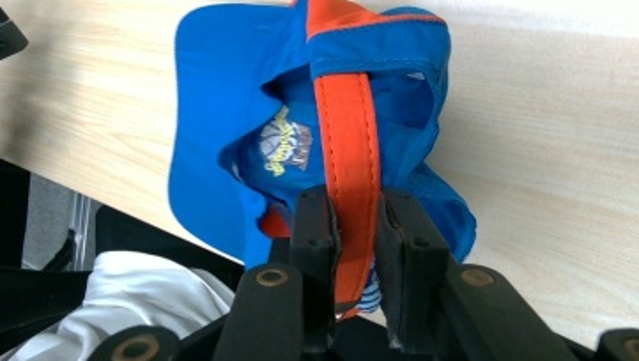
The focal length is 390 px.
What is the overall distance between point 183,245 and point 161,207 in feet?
0.397

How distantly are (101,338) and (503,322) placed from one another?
0.442m

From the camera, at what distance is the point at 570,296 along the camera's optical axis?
20.1 centimetres

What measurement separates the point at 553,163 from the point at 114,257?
1.577 feet

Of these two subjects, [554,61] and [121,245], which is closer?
[554,61]

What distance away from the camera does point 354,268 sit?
113 mm

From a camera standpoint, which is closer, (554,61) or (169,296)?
(554,61)

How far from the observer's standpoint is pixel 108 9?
35.3cm

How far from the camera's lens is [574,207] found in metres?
0.199

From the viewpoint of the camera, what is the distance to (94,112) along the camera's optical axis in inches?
14.54

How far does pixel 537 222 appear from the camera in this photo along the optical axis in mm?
207

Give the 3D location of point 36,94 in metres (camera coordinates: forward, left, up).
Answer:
(0.410, 0.302, 0.091)

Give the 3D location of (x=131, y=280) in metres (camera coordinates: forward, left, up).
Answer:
(0.451, 0.222, -0.119)

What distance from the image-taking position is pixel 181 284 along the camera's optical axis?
1.404 ft

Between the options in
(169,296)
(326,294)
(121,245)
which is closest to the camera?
(326,294)

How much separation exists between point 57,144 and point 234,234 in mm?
259

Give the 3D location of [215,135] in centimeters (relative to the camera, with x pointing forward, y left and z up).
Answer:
(27.3, 7.4, 3.2)

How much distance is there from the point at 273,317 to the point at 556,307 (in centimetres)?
20.3

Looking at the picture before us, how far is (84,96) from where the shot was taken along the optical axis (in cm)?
37.5

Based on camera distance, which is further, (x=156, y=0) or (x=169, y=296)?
(x=169, y=296)

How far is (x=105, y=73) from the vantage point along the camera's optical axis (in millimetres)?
359

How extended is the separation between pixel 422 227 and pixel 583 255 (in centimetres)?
16.7

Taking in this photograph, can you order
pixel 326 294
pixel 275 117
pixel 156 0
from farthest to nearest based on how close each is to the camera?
1. pixel 156 0
2. pixel 275 117
3. pixel 326 294
